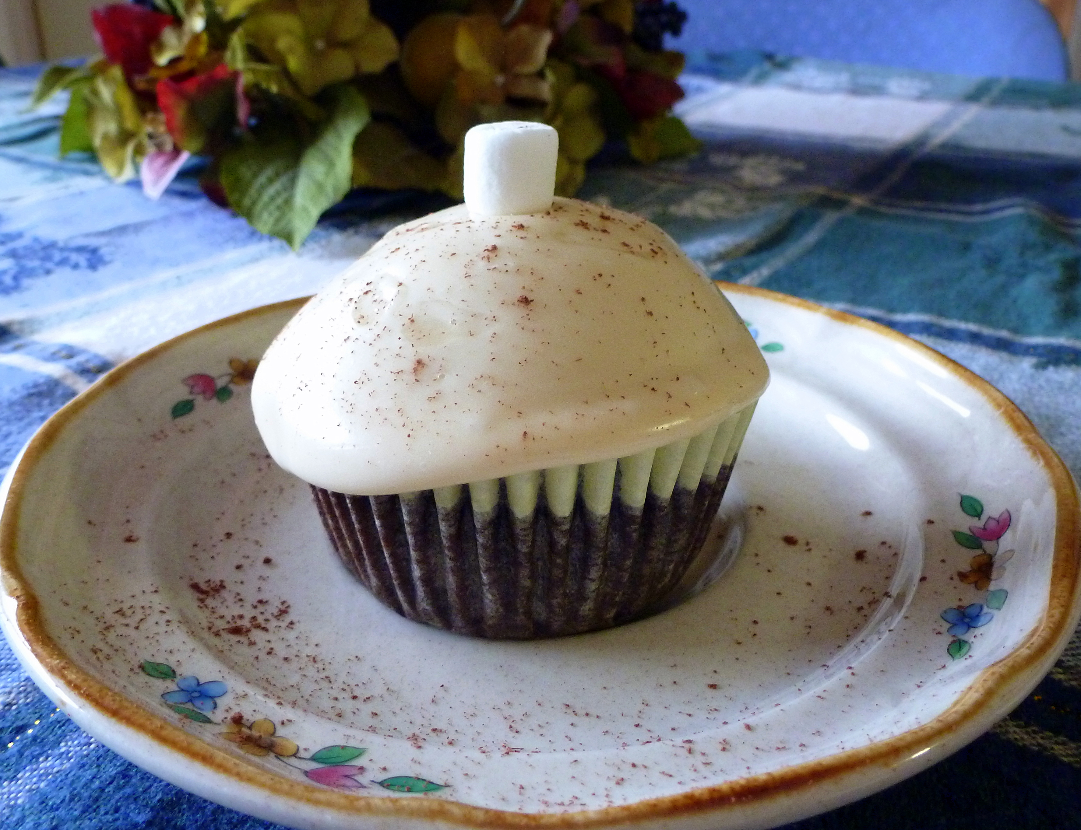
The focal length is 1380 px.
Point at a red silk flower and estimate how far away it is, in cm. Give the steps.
Location: (187, 95)
Edges: (169, 133), (228, 67)
Apparent span = √((228 - 169)² + (133 - 67)²) = 89 px
Actual span ≈ 2.1 cm
Distance = focal length × actual span / apparent span = 1380 × 2.1 / 89 = 32.6 cm
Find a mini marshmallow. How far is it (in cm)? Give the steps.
Location: (510, 168)
Edges: (469, 213), (547, 125)
Apparent span = √((547 - 469)² + (213 - 125)²) = 118 px
Actual span ≈ 1.8 cm
Distance = focal length × actual span / apparent span = 1380 × 1.8 / 118 = 21.1 cm
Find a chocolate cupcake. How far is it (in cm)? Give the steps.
Location: (516, 403)
Edges: (330, 529), (706, 278)
Apparent span = √((706 - 330)² + (529 - 278)²) = 452 px
Actual span ≈ 6.6 cm
Distance = focal length × actual span / apparent span = 1380 × 6.6 / 452 = 20.2 cm
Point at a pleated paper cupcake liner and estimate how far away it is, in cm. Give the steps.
Location: (540, 541)
Edges: (355, 573), (718, 505)
Apparent span = √((718 - 355)² + (573 - 505)²) = 369 px
Actual span ≈ 5.5 cm
Distance = focal length × actual span / apparent span = 1380 × 5.5 / 369 = 20.6 cm
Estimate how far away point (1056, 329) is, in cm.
30.9
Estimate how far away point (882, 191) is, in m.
0.403
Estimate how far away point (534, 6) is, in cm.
34.3
